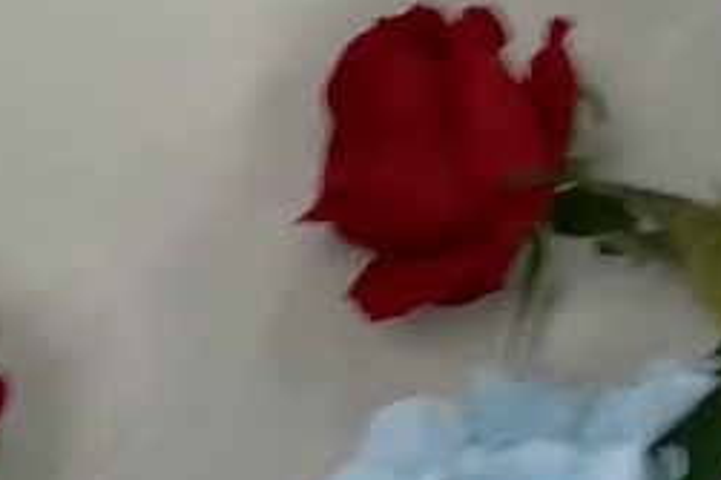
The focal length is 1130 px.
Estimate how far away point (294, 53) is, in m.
0.338
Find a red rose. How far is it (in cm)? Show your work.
Position in the image: (429, 145)
Endpoints: (415, 308), (467, 10)
Size in pixels = √((467 - 415)² + (308 - 10)²) = 303 px
Physical size ≈ 7.6 cm
Depth = focal length × physical size / size in pixels = 1130 × 7.6 / 303 = 28.3 cm
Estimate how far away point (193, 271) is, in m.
0.320
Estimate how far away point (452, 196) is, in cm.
27.8
